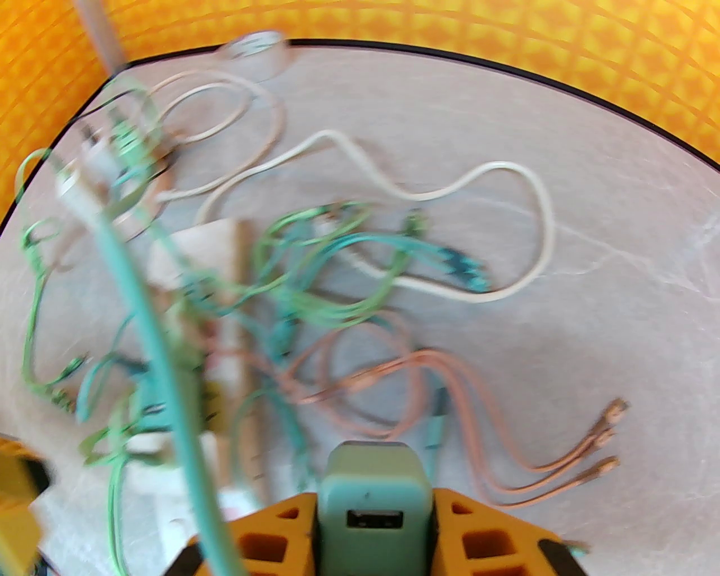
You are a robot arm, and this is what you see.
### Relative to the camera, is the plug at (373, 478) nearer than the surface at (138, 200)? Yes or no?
yes

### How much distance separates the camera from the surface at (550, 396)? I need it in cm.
24.0 centimeters

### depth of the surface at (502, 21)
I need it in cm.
34.2 centimeters

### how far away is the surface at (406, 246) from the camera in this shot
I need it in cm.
27.9 centimeters

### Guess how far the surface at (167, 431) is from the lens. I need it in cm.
16.9 centimeters

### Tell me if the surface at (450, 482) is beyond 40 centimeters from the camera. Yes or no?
no

